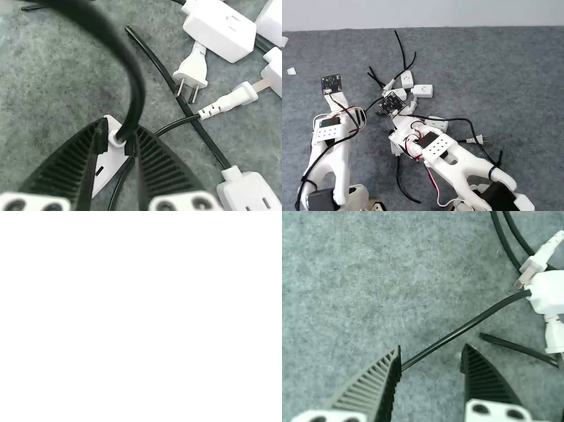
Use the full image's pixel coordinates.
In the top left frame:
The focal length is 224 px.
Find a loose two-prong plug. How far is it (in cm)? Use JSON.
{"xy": [191, 74], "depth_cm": 15.9}
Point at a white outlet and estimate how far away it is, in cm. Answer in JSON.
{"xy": [219, 27], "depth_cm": 15.2}
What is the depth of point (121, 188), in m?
0.156
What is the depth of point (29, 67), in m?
0.171
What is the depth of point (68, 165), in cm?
9.1
